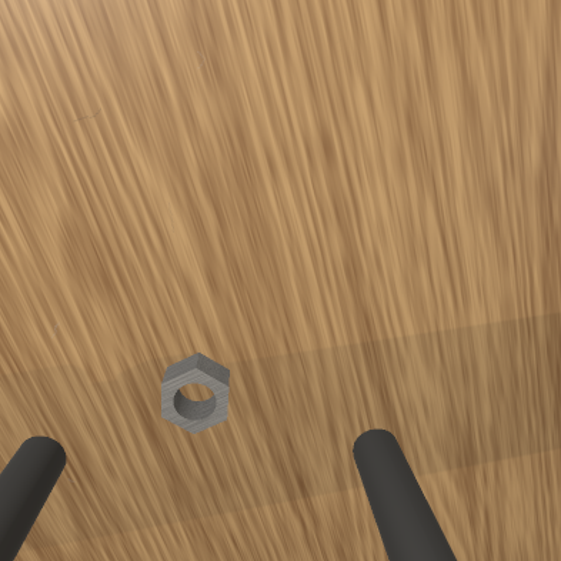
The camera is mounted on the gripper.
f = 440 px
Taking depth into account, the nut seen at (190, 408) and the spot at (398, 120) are 13 cm apart.
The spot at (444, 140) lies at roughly 16 cm from the camera.
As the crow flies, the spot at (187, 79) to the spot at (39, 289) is 9 cm.
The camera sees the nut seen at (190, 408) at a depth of 18 cm.
